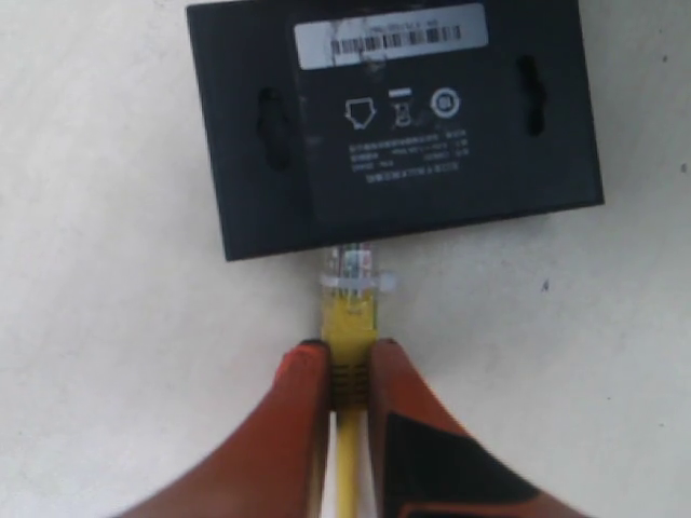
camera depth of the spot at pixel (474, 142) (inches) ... 4.3
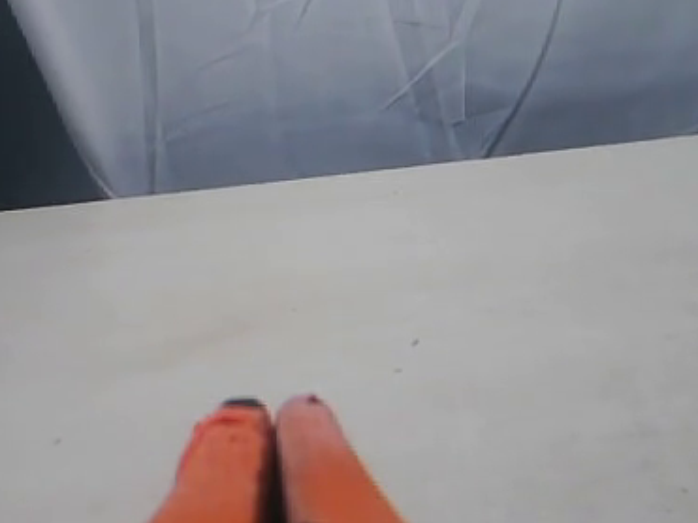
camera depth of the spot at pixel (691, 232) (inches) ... 23.1
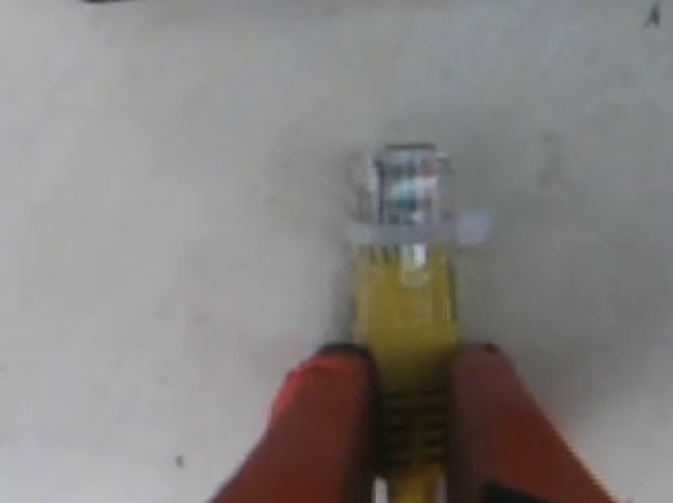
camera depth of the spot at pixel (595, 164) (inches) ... 4.9
